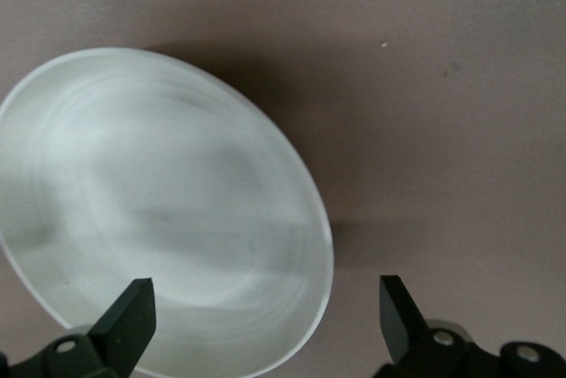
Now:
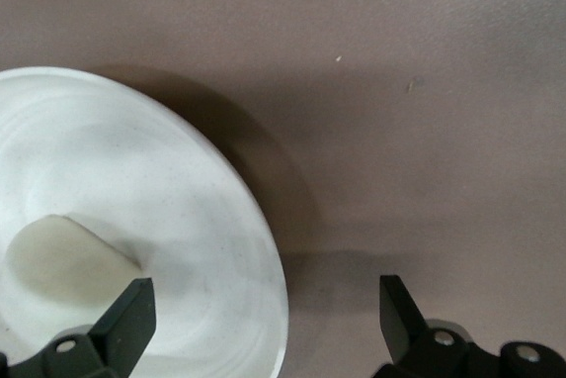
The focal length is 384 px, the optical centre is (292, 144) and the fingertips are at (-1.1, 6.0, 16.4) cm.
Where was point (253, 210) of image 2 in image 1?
[305, 178]
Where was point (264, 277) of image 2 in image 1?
[308, 238]
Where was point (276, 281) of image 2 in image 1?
[319, 241]
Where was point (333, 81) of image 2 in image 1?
[378, 64]
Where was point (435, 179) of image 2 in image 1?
[465, 154]
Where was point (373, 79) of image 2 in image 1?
[415, 64]
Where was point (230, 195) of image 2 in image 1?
[280, 165]
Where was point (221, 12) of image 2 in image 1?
out of view
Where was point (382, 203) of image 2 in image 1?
[416, 174]
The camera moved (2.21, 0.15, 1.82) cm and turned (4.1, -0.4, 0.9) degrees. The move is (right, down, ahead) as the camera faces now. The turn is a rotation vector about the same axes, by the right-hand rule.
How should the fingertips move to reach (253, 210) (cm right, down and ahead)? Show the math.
Same point in image 1: (305, 178)
Lens distortion: small
With the camera's turn undone = (305, 178) rotated by (-4.1, 0.4, -0.9) degrees = (309, 206)
Disparity in x = 309 - 253 = 56 px
Pixels from centre = 309 - 292 = 17 px
Depth = (focal length * move right - pixels from centre * move ahead) / disparity = (384 * 2.21 - 17 * 1.82) / 56 = (848.64 - 30.94) / 56 = 817.7 / 56 = 14.6 cm
Right of the camera = (x - centre x) * depth / focal length = (253 - 292) * 14.6 / 384 = -1.5 cm
Down from the camera = (y - centre y) * depth / focal length = (210 - 144) * 14.6 / 384 = 2.5 cm
From the fingertips = (right, down, depth) - fingertips = (-1.5, 2.5, 14.6) - (-1.1, 6.0, 16.4) = (-0.4, -3.5, -1.8) cm
Would closing now pinch that exact spot? no
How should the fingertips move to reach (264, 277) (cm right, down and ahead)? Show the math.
Same point in image 1: (308, 238)
Lens distortion: small
With the camera's turn undone = (308, 238) rotated by (-4.1, 0.4, -0.9) degrees = (313, 267)
Disparity in x = 313 - 264 = 49 px
Pixels from centre = 313 - 292 = 21 px
Depth = (focal length * move right - pixels from centre * move ahead) / disparity = (384 * 2.21 - 21 * 1.82) / 49 = (848.64 - 38.22) / 49 = 810.42 / 49 = 16.5 cm
Right of the camera = (x - centre x) * depth / focal length = (264 - 292) * 16.5 / 384 = -1.2 cm
Down from the camera = (y - centre y) * depth / focal length = (277 - 144) * 16.5 / 384 = 5.7 cm
From the fingertips = (right, down, depth) - fingertips = (-1.2, 5.7, 16.5) - (-1.1, 6.0, 16.4) = (-0.1, -0.3, 0.1) cm
Would closing now pinch that exact spot? yes
